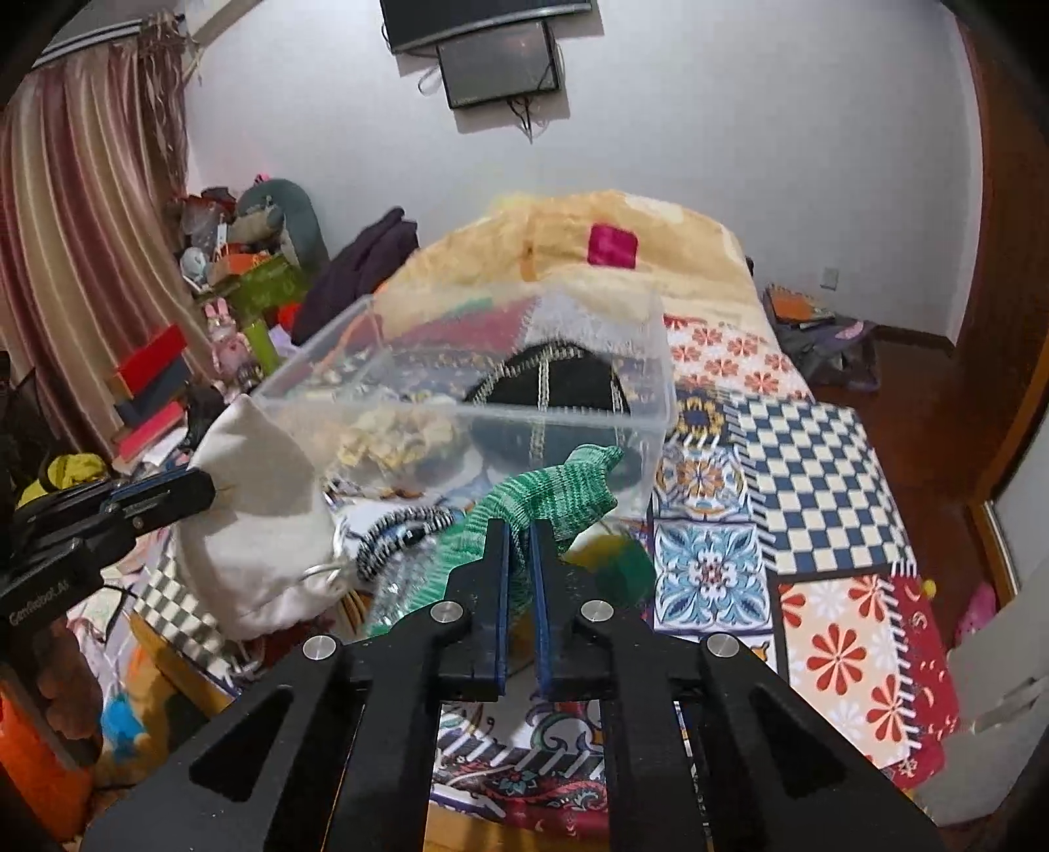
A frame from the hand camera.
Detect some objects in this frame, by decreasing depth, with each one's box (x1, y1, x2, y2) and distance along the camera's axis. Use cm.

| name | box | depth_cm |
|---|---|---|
| pink plush toy | [205, 298, 258, 390] | 96.9 |
| dark purple cloth | [292, 208, 419, 345] | 84.8 |
| yellow blanket | [379, 191, 774, 340] | 60.4 |
| black bag with chain | [465, 339, 641, 487] | 25.9 |
| clear plastic box | [253, 282, 677, 518] | 24.2 |
| black beaded bracelet | [355, 507, 456, 582] | 20.8 |

